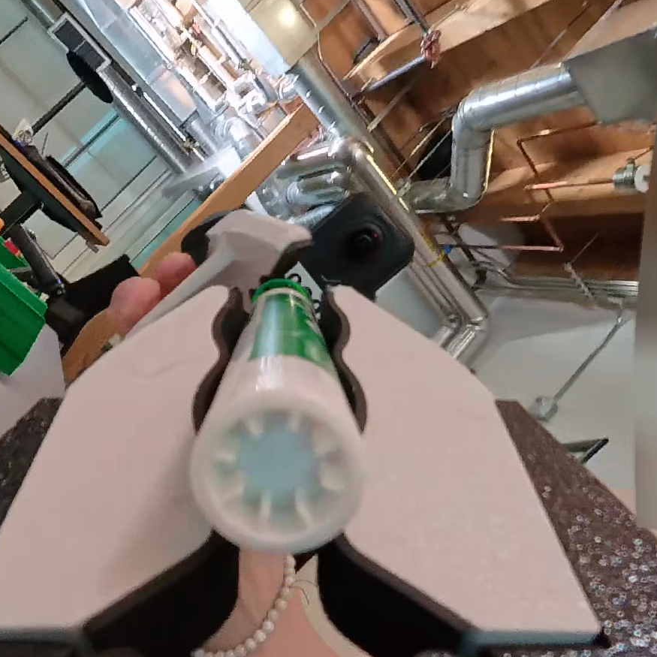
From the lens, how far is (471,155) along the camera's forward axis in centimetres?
332.3

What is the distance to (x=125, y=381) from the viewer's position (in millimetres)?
95

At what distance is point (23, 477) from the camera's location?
0.08 meters

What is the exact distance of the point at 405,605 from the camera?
0.218 feet

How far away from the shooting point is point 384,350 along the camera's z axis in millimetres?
106

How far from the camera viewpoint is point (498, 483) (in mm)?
81

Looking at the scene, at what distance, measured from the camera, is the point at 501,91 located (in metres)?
2.83
